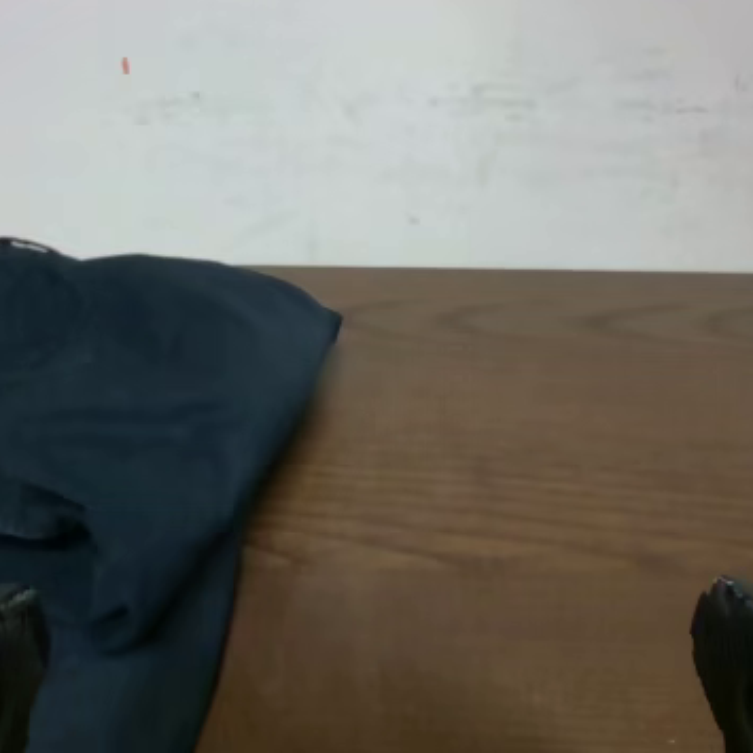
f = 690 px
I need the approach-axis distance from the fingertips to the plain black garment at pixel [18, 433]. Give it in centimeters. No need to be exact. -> 15
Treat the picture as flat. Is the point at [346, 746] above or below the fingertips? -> below
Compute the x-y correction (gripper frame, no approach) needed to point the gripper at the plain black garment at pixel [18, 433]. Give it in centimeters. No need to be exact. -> left 14 and down 6
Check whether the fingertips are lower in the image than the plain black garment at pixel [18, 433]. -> yes
